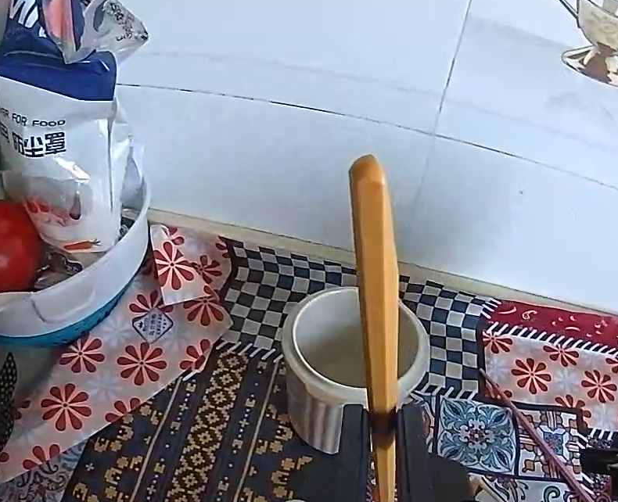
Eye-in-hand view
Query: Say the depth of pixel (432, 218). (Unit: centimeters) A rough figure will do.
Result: around 39 cm
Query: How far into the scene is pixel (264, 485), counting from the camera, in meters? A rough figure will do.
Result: around 0.30 m
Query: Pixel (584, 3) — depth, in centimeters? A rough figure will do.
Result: around 25 cm
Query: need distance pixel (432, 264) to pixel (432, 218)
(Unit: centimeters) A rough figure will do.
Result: around 5 cm
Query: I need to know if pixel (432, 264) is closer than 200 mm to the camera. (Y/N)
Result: N
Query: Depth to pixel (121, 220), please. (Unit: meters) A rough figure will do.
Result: around 0.36 m
